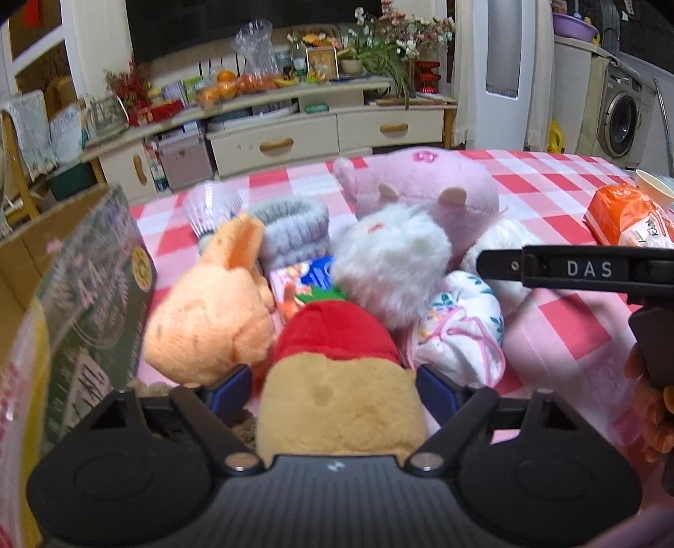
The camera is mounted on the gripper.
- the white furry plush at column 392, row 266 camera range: 13.6cm
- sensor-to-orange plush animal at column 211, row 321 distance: 13.3cm
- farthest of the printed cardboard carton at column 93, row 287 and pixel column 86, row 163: pixel column 86, row 163
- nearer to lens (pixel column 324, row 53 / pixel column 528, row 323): pixel column 528, row 323
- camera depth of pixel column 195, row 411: 7.6cm
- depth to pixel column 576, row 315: 19.1cm
